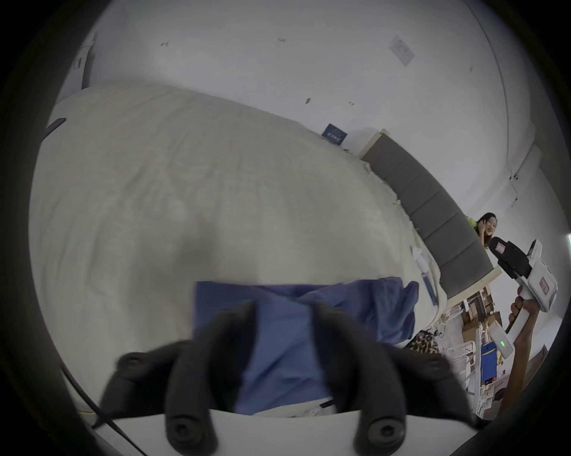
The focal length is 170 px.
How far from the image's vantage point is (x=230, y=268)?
0.708 ft

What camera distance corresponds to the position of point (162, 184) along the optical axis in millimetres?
224

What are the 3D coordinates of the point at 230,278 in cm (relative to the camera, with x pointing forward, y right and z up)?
(20.7, -7.3, -6.6)

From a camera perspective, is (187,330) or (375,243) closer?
(187,330)

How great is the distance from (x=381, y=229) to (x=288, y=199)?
0.382m

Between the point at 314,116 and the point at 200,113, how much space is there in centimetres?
80.4

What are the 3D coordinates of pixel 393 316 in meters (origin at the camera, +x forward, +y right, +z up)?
(0.243, 0.198, -0.164)

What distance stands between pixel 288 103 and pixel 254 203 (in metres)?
0.935

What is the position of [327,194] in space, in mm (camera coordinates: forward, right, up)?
(481, 122, 101)

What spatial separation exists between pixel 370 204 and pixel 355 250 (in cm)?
32.1

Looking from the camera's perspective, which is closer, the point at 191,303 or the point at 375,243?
the point at 191,303

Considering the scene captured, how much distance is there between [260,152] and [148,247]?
0.377 m

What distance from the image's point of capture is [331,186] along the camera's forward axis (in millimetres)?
527

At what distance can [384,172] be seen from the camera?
959mm

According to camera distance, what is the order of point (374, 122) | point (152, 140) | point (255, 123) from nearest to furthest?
point (152, 140)
point (255, 123)
point (374, 122)

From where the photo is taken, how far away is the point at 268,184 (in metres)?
0.367

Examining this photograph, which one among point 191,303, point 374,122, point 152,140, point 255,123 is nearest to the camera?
point 191,303

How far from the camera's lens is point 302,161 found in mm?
536

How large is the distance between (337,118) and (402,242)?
94.1 cm

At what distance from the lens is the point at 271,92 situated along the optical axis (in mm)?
803

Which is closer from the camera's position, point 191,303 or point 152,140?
point 191,303

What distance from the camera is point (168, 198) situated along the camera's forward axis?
8.64 inches

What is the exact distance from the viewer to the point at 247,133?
0.487m
